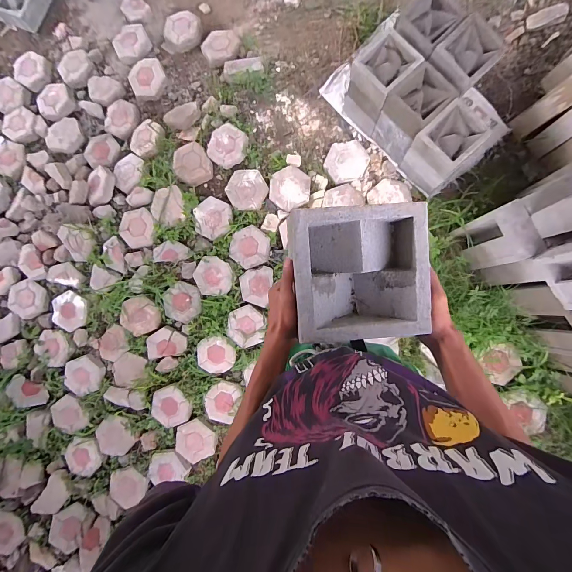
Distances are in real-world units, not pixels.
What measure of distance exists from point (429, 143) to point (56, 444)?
7.029 ft

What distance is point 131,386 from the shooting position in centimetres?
146.7

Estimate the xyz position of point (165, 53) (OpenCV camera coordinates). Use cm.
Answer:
(-65.9, -126.1, 168.8)

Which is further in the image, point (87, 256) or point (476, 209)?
point (87, 256)

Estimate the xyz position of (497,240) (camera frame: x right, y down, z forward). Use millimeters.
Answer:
(782, -166, 1171)

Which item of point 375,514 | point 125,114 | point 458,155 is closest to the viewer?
point 375,514

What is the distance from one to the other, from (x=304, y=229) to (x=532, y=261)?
40.42 inches

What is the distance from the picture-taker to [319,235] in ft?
1.605

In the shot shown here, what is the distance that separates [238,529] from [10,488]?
1.890 m

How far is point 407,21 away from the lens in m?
1.243

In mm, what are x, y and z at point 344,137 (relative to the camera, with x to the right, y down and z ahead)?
(281, -726, 1536)

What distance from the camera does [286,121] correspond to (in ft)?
5.103

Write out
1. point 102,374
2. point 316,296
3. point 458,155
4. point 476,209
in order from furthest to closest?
point 102,374
point 476,209
point 458,155
point 316,296

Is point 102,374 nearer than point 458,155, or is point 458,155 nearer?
point 458,155

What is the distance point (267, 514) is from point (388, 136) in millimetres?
1522

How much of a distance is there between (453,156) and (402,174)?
264 mm

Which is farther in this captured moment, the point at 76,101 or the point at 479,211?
the point at 76,101

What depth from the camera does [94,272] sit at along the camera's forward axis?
5.005ft

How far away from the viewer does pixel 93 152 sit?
1658 millimetres

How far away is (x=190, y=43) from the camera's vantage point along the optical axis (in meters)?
1.677

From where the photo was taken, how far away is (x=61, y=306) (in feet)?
4.971

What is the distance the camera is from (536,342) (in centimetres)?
123.9

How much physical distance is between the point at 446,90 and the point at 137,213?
4.811 feet
